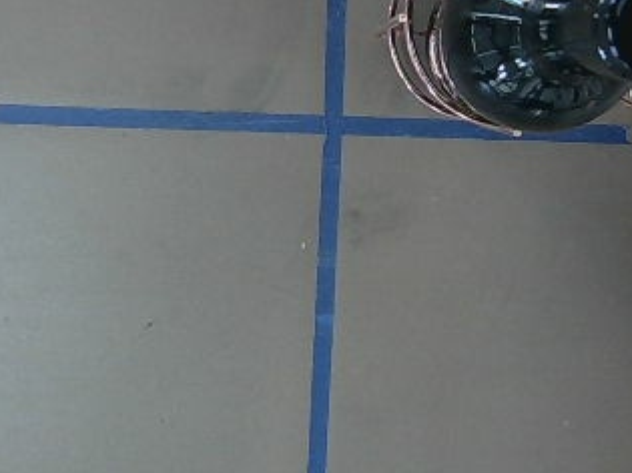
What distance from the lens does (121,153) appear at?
47.9 cm

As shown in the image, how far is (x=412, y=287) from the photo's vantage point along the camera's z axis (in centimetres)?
49.5

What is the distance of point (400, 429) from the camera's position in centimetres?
50.9

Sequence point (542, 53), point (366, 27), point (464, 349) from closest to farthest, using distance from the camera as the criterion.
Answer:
point (542, 53) → point (366, 27) → point (464, 349)

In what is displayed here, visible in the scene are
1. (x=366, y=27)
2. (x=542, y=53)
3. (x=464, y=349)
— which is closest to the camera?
(x=542, y=53)

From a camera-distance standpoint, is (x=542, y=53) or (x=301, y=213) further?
(x=301, y=213)

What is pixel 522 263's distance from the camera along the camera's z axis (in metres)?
0.49

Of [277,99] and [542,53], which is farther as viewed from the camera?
[277,99]

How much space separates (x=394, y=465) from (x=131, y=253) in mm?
182

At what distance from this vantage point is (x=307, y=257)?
491mm

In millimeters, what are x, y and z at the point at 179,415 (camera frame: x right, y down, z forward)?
(-73, 96, 506)

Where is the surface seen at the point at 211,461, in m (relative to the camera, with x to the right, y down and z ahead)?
(-0.056, 0.121, 0.511)

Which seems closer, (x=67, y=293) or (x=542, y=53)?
(x=542, y=53)

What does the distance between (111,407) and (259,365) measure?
83 mm

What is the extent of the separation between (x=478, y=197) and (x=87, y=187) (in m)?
0.20

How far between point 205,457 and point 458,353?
0.15 meters

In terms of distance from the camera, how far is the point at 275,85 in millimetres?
474

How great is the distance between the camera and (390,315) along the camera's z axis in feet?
1.63

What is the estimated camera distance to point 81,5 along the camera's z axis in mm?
465

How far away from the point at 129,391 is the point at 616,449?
0.870 ft

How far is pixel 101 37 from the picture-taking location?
46.8 cm

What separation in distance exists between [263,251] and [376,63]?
115 millimetres

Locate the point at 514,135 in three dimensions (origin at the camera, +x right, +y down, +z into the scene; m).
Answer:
(0.100, -0.051, 0.466)
